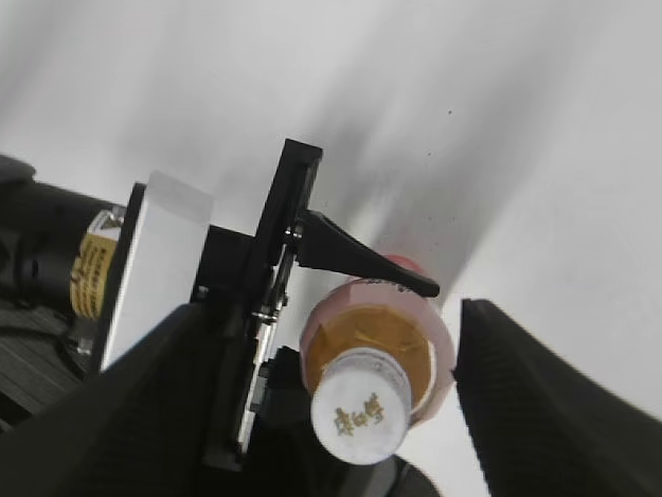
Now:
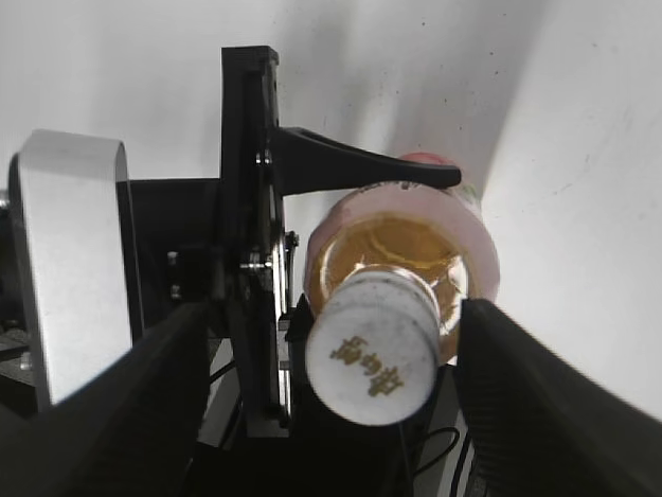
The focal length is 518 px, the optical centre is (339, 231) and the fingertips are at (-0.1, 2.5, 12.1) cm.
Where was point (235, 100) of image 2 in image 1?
[284, 180]
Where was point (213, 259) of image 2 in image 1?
[233, 302]
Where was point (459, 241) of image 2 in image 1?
[432, 342]
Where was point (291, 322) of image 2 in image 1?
[271, 371]
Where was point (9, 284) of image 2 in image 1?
[50, 272]
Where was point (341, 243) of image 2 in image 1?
[345, 320]
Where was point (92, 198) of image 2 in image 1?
[186, 237]
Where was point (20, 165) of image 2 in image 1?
[144, 197]
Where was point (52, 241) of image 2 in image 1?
[146, 260]
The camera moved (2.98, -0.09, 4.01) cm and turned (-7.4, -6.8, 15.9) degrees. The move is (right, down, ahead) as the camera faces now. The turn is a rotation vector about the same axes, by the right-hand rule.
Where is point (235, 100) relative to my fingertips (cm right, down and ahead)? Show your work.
Same point in image 1: (284, 180)
Lens distortion: small
With the camera's turn undone = (284, 180) rotated by (7.4, 6.8, -15.9) degrees = (323, 121)
Disparity in x = 323 - 235 = 88 px
Pixels from centre = 323 - 339 = -16 px
Depth = (focal length * move right - pixels from centre * move ahead) / disparity = (518 * 2.98 - (-16) * 4.01) / 88 = (1543.64 - (-64.16)) / 88 = 1607.8 / 88 = 18.3 cm
Right of the camera = (x - centre x) * depth / focal length = (235 - 339) * 18.3 / 518 = -3.7 cm
Down from the camera = (y - centre y) * depth / focal length = (100 - 231) * 18.3 / 518 = -4.6 cm
Offset = (right, down, depth) - fingertips = (-3.7, -4.6, 18.3) - (-0.1, 2.5, 12.1) = (-3.6, -7.1, 6.2) cm
Is that point where the fingertips would close? no
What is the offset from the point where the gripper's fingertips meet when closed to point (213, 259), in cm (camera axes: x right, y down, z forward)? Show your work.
Same point in image 1: (233, 302)
Lens distortion: small
With the camera's turn undone = (233, 302) rotated by (7.4, 6.8, -15.9) degrees = (310, 252)
Disparity in x = 310 - 213 = 97 px
Pixels from centre = 310 - 339 = -29 px
Depth = (focal length * move right - pixels from centre * move ahead) / disparity = (518 * 2.98 - (-29) * 4.01) / 97 = (1543.64 - (-116.29)) / 97 = 1659.93 / 97 = 17.1 cm
Right of the camera = (x - centre x) * depth / focal length = (213 - 339) * 17.1 / 518 = -4.2 cm
Down from the camera = (y - centre y) * depth / focal length = (259 - 231) * 17.1 / 518 = 0.9 cm
Offset = (right, down, depth) - fingertips = (-4.2, 0.9, 17.1) - (-0.1, 2.5, 12.1) = (-4.1, -1.6, 5.0) cm
Is that point where the fingertips would close? no
